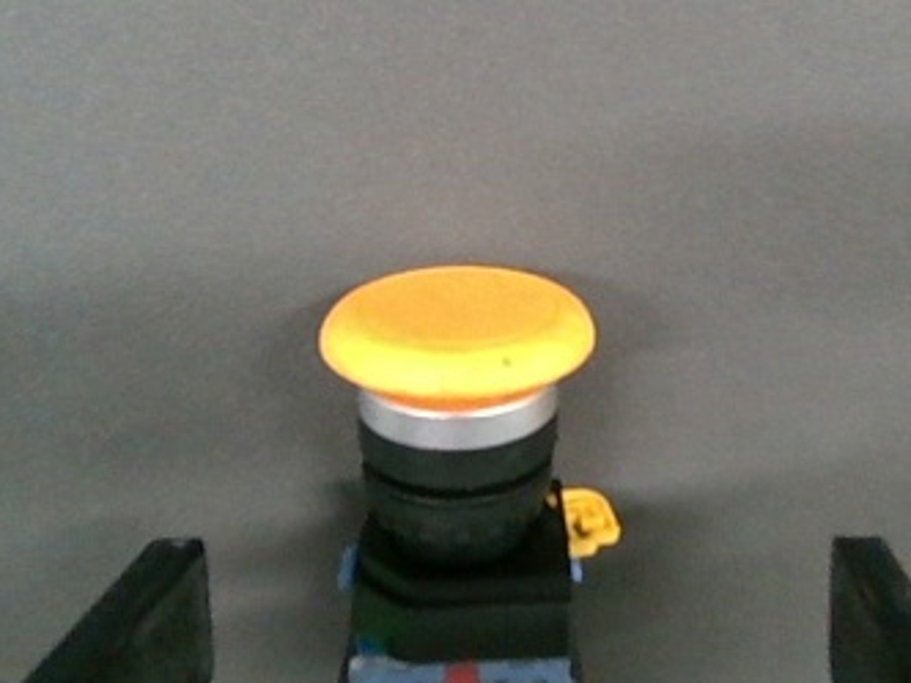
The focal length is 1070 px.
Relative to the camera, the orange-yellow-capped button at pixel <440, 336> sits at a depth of 150 millimetres.
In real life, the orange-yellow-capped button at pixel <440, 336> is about 40 millimetres long.
